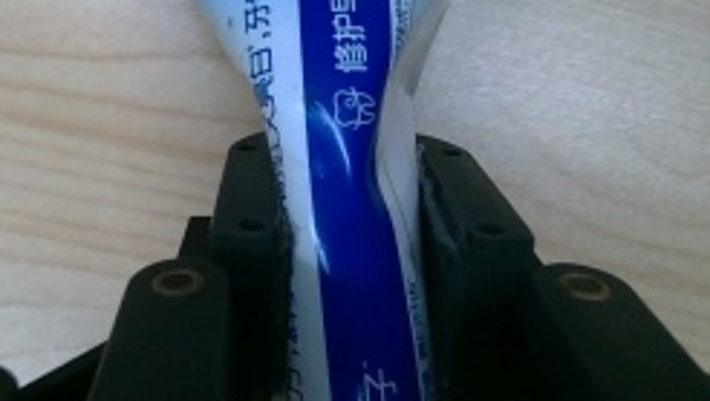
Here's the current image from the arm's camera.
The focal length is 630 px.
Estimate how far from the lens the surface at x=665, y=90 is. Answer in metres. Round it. That's 0.12 m.
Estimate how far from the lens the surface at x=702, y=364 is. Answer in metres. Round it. That's 0.12 m.
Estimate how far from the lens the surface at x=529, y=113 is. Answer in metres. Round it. That's 0.12 m.
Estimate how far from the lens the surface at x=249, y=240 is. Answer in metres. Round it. That's 0.07 m.
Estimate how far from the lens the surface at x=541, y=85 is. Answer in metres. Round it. That's 0.12 m.
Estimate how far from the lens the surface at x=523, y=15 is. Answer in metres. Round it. That's 0.12 m.
